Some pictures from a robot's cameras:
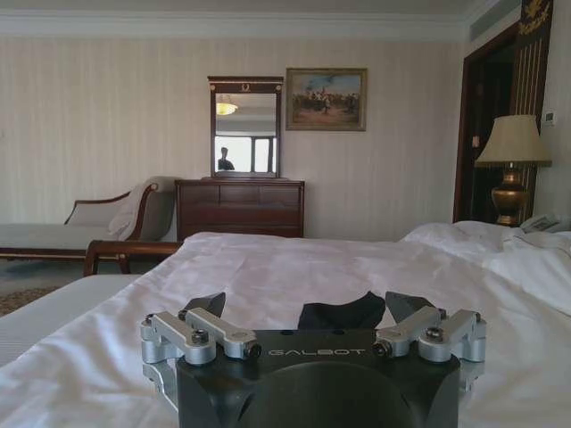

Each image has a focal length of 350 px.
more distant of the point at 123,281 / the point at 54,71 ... The point at 54,71.
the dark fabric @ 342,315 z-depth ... 0.58 m.
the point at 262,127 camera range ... 3.48 m.
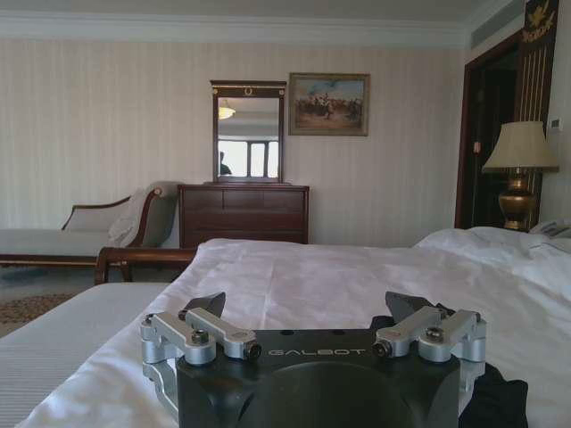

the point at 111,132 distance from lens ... 3.47 m.
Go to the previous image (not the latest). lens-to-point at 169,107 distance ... 3.50 m.
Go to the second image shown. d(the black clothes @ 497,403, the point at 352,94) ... 3.41 m.
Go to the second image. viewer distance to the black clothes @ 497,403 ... 0.41 m.
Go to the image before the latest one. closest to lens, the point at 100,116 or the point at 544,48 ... The point at 544,48.
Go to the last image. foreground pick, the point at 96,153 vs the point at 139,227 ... The point at 139,227.
